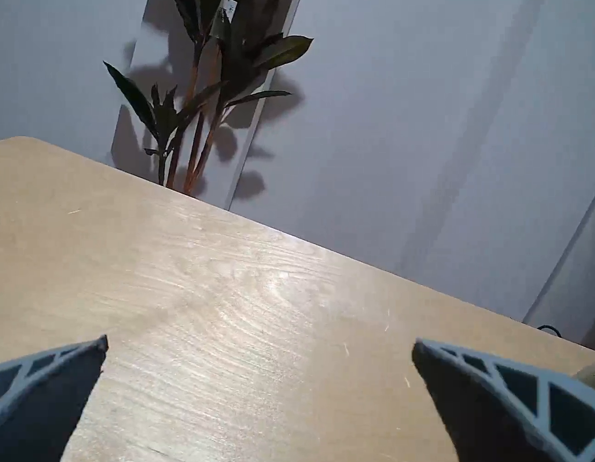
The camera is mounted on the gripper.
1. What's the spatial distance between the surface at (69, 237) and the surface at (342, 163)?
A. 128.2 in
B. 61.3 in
B. 61.3 in
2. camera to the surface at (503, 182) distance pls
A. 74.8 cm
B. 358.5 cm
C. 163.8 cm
C. 163.8 cm
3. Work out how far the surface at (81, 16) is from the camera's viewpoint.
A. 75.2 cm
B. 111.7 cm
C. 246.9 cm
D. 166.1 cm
D. 166.1 cm
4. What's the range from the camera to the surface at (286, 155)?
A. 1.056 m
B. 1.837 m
B. 1.837 m
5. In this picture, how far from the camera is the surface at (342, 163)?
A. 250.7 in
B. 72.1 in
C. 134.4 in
B. 72.1 in
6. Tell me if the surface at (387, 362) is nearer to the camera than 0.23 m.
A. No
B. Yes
A. No
